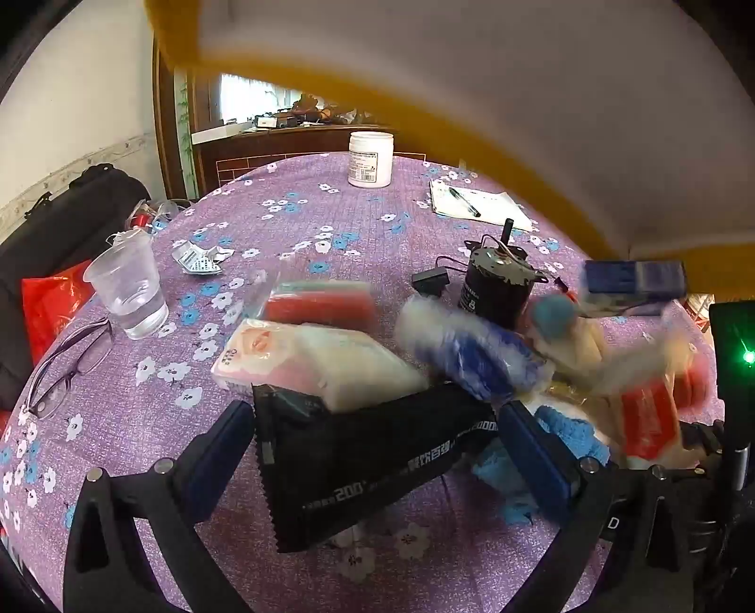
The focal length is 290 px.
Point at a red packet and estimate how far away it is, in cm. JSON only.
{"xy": [321, 302], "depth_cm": 22.3}
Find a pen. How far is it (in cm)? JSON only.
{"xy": [469, 206], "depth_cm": 46.2}
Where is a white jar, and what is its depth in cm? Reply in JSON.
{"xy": [371, 158], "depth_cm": 48.4}
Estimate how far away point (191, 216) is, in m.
0.383
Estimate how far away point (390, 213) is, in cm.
41.8
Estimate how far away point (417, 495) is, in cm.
13.1
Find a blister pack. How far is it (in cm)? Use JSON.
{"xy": [198, 259], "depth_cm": 26.5}
